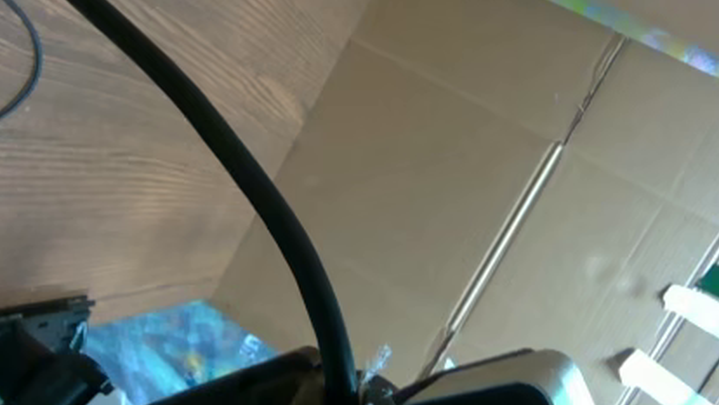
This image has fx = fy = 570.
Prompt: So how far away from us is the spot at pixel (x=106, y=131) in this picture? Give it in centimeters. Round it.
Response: 62

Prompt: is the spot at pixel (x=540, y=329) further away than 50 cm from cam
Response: yes

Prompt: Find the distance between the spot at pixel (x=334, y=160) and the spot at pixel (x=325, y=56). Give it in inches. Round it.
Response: 8

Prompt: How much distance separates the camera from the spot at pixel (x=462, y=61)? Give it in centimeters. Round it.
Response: 105

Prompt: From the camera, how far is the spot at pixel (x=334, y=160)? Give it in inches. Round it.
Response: 43

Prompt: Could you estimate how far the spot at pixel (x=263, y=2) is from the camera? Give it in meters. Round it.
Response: 0.76

